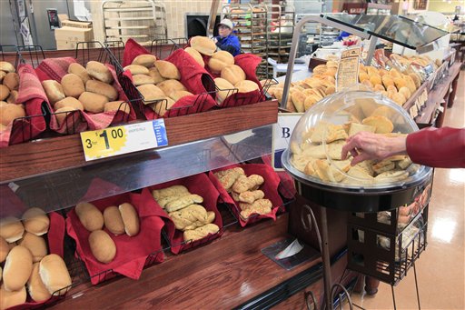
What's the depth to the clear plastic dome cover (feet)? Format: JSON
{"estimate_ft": 5.7}
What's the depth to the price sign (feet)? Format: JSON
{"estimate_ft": 4.8}
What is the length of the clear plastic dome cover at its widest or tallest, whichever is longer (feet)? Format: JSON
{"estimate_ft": 1.6}
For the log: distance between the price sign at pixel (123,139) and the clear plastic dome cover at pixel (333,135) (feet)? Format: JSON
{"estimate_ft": 2.3}
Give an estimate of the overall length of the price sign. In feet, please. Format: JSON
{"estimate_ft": 0.8}
